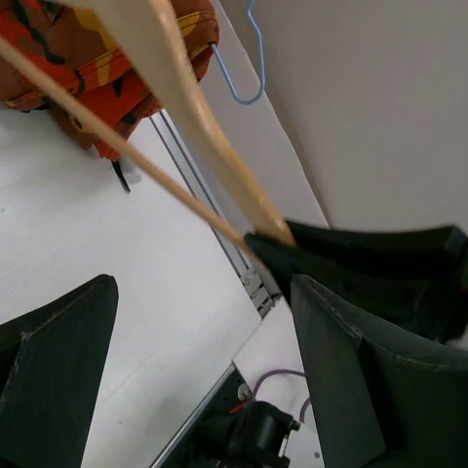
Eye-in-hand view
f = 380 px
the cloth @ (68,43) lateral side relative to the gripper ... Left
forward reach from the fingertips to the cloth @ (68,43) ... 12.4 inches
